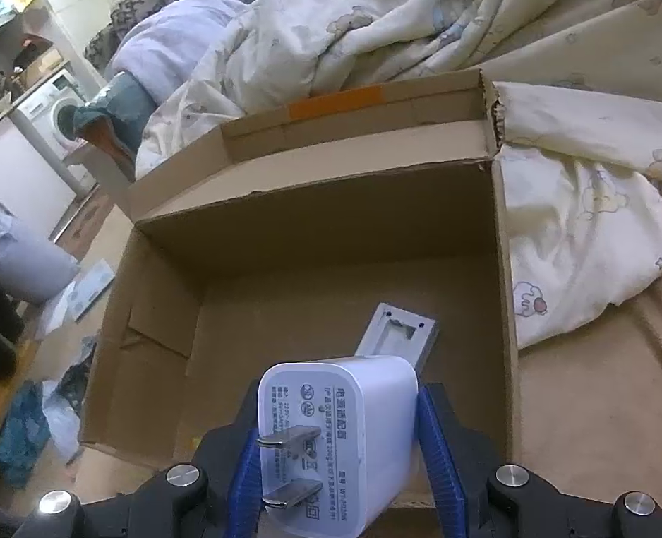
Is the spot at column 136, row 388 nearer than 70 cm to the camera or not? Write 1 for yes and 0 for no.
1
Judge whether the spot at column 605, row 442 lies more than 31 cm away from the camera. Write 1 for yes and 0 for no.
0
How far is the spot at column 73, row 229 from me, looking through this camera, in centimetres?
232.1
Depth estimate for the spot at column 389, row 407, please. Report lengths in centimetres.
9.5
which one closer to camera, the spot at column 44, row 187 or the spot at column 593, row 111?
spot at column 593, row 111
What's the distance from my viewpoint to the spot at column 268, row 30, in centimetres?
44.7
